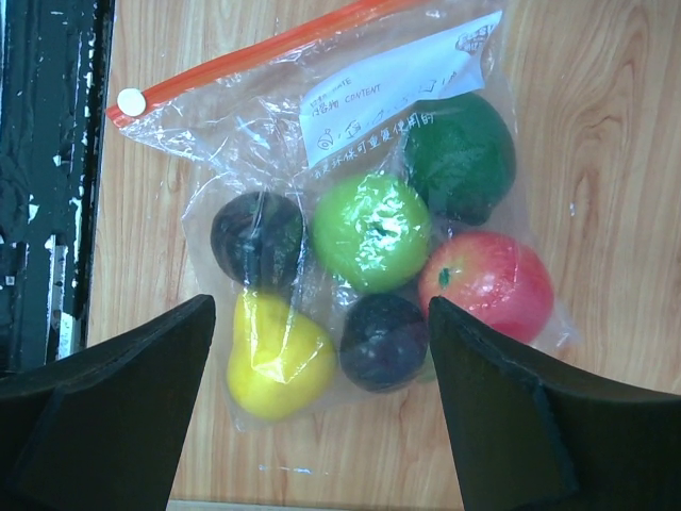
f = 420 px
Seen from the camera, to align the gripper with the dark green fruit at pixel (259, 229), should I move the gripper right or left? -> Left.
After rotating the photo 90 degrees clockwise, is the dark green fruit at pixel (259, 229) higher or lower than the red apple at pixel (485, 272)? -> Higher.
After a vertical flip (top swapped with bottom), which half of the image would the red apple at pixel (485, 272) be in, right or left? -> Right.
